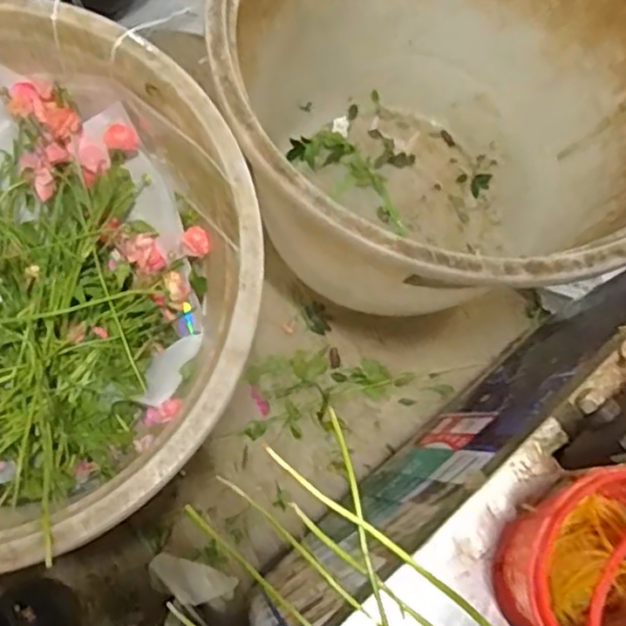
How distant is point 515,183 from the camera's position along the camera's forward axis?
4.934 feet

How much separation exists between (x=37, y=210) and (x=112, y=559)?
660 mm

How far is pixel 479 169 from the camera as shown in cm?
157.2

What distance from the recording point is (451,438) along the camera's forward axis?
3.404 ft

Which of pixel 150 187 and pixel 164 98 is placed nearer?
pixel 164 98

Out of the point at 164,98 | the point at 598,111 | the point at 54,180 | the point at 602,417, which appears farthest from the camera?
the point at 598,111

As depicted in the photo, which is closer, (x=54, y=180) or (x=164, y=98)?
(x=164, y=98)

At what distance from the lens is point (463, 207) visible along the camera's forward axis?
1524 mm

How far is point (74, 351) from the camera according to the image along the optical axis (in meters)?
1.049

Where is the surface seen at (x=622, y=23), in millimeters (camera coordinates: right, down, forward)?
(503, -482, 1249)

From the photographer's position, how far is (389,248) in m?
0.848

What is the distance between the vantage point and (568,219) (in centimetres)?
129.8

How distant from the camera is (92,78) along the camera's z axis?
0.937 m

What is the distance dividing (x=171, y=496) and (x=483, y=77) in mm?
1060

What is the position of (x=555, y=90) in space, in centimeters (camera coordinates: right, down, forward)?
(47.1, -44.4, 147.3)

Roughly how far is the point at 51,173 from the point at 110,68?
7.66 inches

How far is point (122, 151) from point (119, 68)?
138 millimetres

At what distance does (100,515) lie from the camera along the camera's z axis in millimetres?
698

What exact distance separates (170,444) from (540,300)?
0.980 m

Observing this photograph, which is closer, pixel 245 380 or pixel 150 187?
pixel 150 187

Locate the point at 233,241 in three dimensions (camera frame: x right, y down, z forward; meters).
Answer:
(-0.103, -0.088, 0.836)

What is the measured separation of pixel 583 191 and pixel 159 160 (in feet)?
2.469

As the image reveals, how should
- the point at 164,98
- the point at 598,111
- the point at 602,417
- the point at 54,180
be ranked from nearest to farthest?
the point at 602,417 → the point at 164,98 → the point at 54,180 → the point at 598,111
